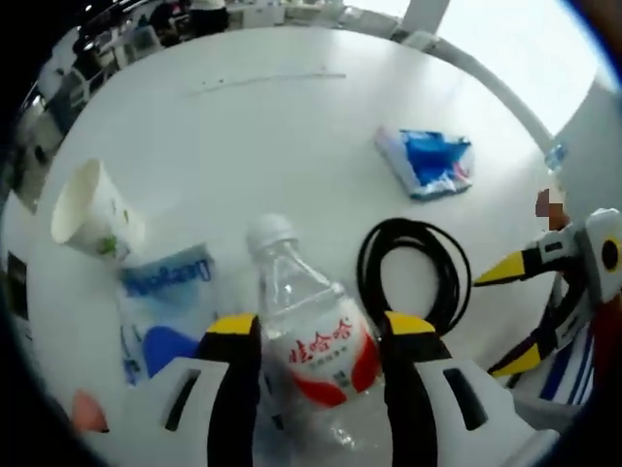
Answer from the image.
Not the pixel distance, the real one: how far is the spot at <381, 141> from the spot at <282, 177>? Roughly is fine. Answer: Around 0.14 m
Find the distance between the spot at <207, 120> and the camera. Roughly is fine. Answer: Around 0.21 m
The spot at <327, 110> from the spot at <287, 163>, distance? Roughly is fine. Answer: Around 0.12 m
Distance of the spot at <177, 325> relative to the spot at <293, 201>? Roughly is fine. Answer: Around 0.14 m
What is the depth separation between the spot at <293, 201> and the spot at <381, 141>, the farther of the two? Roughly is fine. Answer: Around 0.05 m
